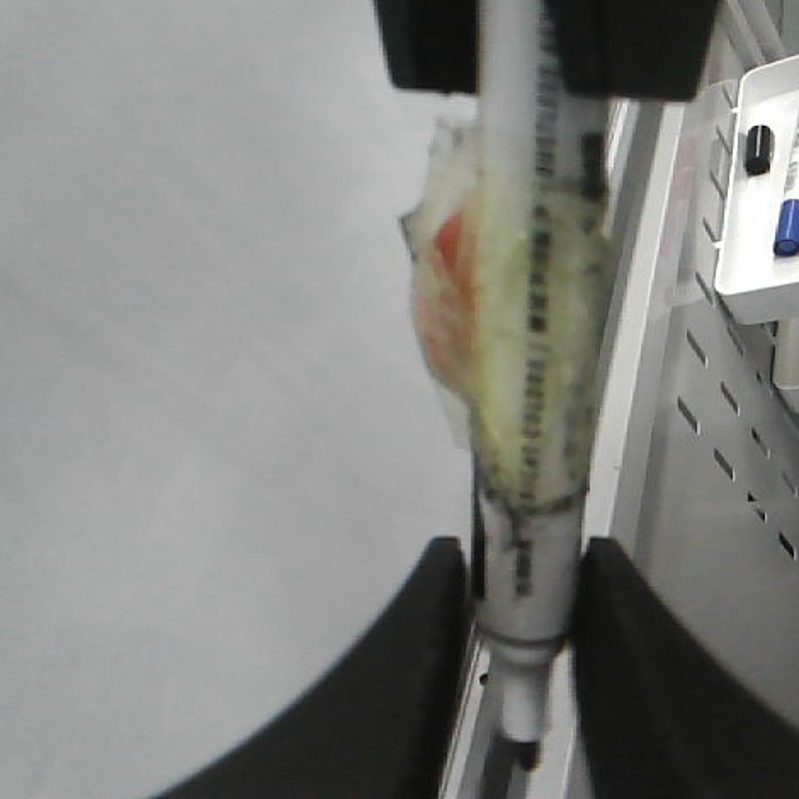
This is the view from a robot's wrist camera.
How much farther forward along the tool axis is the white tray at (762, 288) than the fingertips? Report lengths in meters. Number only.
0.317

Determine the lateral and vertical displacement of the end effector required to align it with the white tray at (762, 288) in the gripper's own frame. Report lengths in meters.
right: 0.128 and down: 0.046

